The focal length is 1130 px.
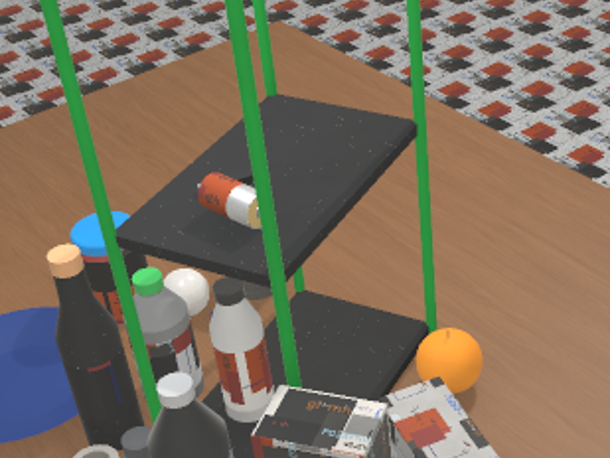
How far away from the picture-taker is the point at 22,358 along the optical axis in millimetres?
1311

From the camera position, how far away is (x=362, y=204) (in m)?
1.501

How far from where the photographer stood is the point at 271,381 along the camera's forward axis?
1.169 meters

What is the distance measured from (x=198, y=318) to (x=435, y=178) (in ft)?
1.308

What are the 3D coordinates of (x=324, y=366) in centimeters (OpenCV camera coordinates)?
(2.1, 14.9, 122.7)

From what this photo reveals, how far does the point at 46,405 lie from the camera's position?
124.0 cm

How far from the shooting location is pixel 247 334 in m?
1.109

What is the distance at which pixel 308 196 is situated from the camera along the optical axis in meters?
1.027

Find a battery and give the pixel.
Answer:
(229,200)

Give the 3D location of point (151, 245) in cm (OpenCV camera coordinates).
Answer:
(-13.2, 1.5, 99.0)

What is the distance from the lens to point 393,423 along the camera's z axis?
3.459 feet

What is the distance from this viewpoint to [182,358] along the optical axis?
118.8 cm
